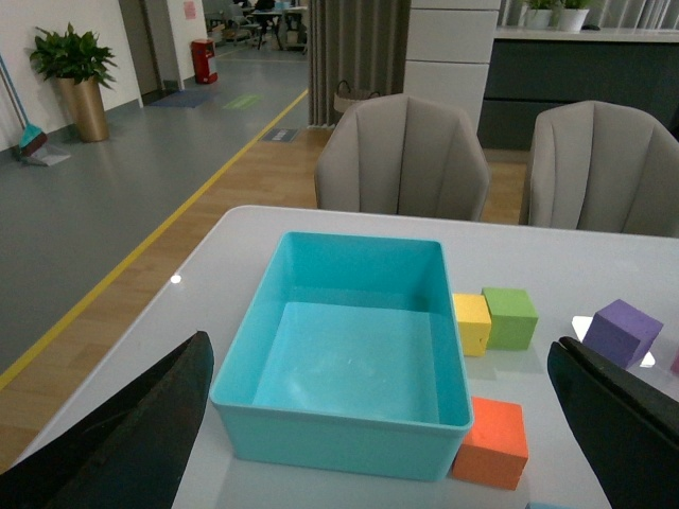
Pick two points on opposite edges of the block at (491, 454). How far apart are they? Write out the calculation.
True size ≈ 8.2 cm
Edges: (485, 484), (503, 402)
Size in pixels = √((503 - 485)² + (484 - 402)²) = 84 px
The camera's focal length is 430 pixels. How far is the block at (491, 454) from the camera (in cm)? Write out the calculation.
Depth = focal length × true size / size in pixels = 430 × 8.2 / 84 = 42.0 cm
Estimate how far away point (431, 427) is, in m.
0.365
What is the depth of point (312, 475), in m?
0.433
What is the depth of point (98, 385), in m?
0.529
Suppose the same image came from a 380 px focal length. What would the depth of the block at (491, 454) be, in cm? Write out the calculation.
Depth = focal length × true size / size in pixels = 380 × 8.2 / 84 = 37.1 cm
